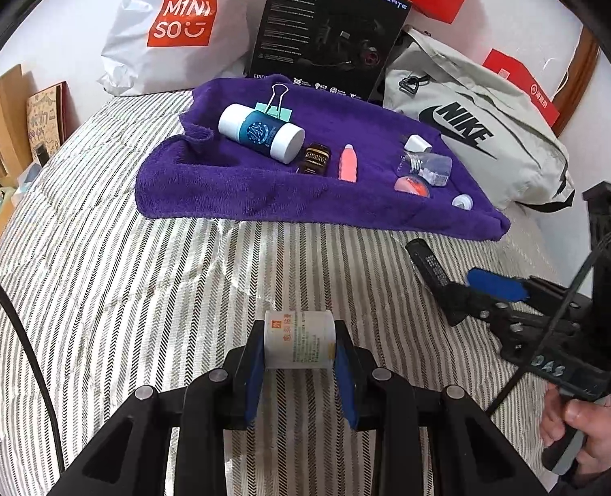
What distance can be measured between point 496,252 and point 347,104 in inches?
10.98

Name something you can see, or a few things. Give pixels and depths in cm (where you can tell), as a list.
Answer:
- binder clip (276,103)
- black box (327,36)
- dark bottle (315,158): 21.6 cm
- small white jar (299,340): 9.8 cm
- striped bed cover (140,287): 12.5 cm
- grey Nike bag (477,133): 29.2 cm

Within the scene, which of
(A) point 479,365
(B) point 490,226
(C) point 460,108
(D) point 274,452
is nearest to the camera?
(D) point 274,452

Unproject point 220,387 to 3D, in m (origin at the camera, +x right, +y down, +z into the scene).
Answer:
(-0.026, 0.043, 0.065)

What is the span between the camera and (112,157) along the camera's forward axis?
182 millimetres

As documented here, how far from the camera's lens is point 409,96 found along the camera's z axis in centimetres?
34.0

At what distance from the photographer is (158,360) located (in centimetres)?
10.5

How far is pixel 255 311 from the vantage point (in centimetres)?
13.8

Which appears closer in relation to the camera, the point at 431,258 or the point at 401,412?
the point at 401,412

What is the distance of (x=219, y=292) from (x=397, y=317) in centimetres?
11.9

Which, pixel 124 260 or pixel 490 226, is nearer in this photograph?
pixel 124 260

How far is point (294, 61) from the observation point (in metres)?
0.32

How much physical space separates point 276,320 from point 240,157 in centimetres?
16.1

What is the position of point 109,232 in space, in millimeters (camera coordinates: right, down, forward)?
(-139, -14, 137)

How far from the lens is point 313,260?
6.68 inches

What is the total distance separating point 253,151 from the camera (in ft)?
0.71

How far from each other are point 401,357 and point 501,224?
214 mm

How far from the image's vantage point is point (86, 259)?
0.12m
